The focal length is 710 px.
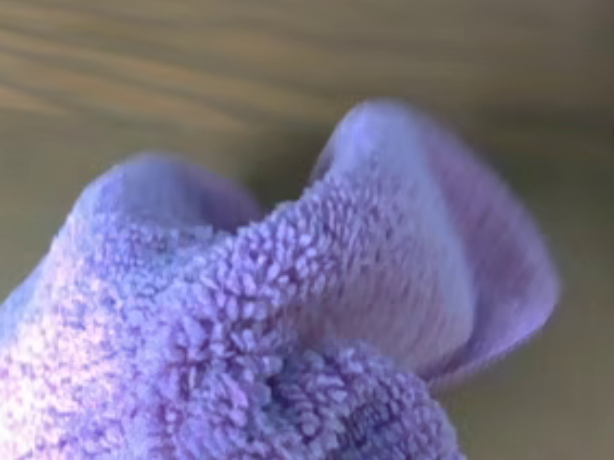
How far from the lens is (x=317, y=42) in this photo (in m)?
0.35

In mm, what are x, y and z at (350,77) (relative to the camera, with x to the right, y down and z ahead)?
(19, -71, 341)

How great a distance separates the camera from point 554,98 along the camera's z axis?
13.19 inches

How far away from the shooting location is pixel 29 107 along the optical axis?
1.128 ft

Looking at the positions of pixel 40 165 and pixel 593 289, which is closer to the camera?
pixel 593 289

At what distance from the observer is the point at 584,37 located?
34.1 centimetres

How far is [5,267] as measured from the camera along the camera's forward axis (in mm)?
323

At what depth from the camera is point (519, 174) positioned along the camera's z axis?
32.7 cm

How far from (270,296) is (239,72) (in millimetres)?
266

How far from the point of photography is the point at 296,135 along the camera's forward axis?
335mm

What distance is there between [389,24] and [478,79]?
48mm

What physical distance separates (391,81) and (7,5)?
203 mm

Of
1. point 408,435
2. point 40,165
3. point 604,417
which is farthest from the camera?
point 40,165

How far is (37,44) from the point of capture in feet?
1.16

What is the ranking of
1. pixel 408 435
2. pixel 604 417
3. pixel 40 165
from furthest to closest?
pixel 40 165, pixel 604 417, pixel 408 435

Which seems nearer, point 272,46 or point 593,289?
point 593,289

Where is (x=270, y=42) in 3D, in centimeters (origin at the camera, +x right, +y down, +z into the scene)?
(-1.9, -9.0, 34.7)

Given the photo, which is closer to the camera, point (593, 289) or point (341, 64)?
point (593, 289)

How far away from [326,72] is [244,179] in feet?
0.21

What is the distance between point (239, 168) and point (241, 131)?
19 mm

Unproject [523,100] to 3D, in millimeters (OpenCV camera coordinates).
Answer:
(94, -56, 335)

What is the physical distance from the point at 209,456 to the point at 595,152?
0.948 feet

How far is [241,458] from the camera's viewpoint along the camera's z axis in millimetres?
79
